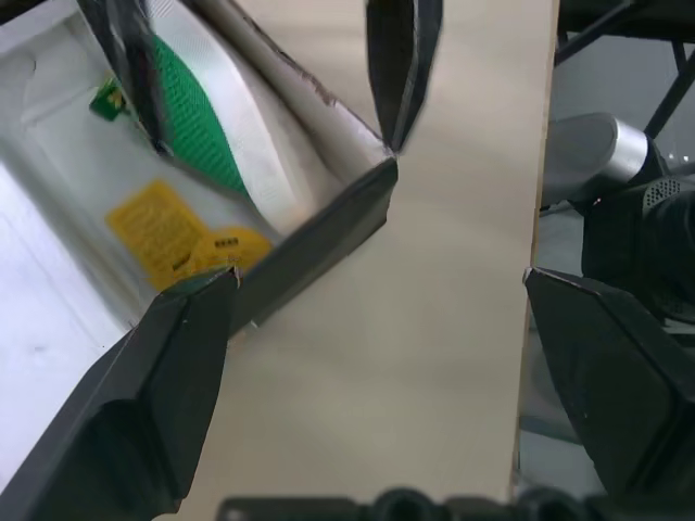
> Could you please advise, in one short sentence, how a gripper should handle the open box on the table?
Grip one of its thin walls gently and keep the box level so nothing spills out.
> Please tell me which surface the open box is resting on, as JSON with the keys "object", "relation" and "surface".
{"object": "open box", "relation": "on", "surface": "beige tabletop"}
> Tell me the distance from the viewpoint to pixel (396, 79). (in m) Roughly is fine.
0.11
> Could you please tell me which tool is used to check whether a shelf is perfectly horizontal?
A spirit level
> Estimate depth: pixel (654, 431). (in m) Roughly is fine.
0.06
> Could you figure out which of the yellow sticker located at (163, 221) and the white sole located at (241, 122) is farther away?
yellow sticker
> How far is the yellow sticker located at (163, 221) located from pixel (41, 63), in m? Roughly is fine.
0.11
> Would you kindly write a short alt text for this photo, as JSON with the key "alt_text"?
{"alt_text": "A wrist-camera view of dark gripper fingers above a beige table, with an open box holding a white and green item and yellow pieces."}
